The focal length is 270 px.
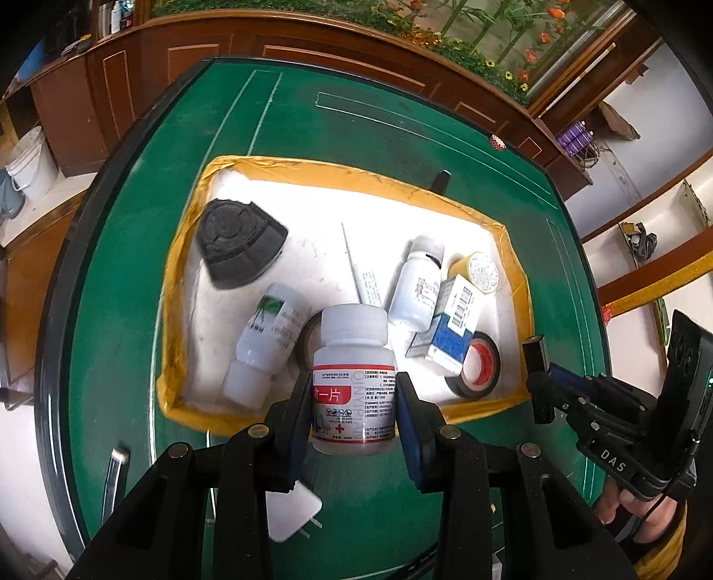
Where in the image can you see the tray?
[513, 250]

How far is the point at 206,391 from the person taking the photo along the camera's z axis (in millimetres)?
159

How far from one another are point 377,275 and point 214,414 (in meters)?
0.164

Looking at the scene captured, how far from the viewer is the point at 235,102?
0.843ft

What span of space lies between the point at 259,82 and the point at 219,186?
0.261 metres

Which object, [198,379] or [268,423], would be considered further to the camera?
[198,379]

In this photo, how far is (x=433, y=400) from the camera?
8.44 inches

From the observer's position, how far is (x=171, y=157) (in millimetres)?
205

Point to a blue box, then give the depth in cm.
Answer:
(455, 321), 20.0 cm

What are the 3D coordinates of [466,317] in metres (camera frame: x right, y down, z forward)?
(0.091, 0.008, 0.205)

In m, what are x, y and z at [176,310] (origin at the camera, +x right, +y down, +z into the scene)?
(-0.107, 0.002, 0.142)

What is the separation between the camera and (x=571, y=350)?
32.6 centimetres

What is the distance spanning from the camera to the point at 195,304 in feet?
0.563

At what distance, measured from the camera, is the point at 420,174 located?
0.312 m

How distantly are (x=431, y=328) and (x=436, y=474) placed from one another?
149mm

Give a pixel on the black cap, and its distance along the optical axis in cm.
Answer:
(241, 248), 17.0 cm

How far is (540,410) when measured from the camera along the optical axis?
0.167 metres

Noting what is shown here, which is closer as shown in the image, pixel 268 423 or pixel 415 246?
pixel 268 423

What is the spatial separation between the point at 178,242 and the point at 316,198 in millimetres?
123

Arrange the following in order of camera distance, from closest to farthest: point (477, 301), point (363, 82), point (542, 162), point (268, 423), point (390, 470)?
point (268, 423), point (390, 470), point (477, 301), point (363, 82), point (542, 162)
